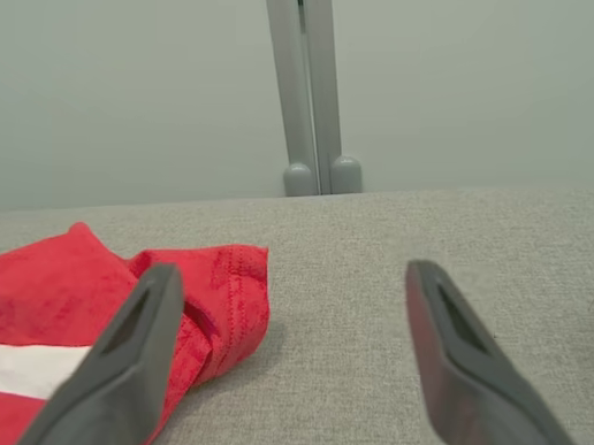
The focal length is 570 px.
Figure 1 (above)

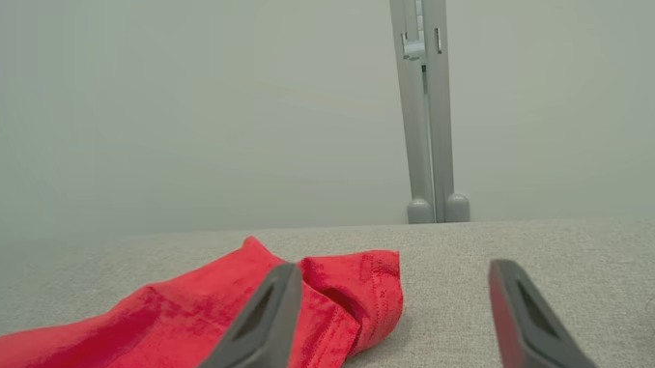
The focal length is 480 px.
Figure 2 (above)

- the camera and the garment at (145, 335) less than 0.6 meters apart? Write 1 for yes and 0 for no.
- 1
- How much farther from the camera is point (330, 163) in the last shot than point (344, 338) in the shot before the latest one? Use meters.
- 0.498 meters
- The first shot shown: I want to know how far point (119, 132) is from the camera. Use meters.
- about 0.721 meters
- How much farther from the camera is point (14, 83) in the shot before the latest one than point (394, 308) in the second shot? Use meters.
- 0.411 meters
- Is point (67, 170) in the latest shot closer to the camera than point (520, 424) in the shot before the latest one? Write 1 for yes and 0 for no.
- 0
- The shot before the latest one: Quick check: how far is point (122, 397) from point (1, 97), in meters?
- about 0.736 meters
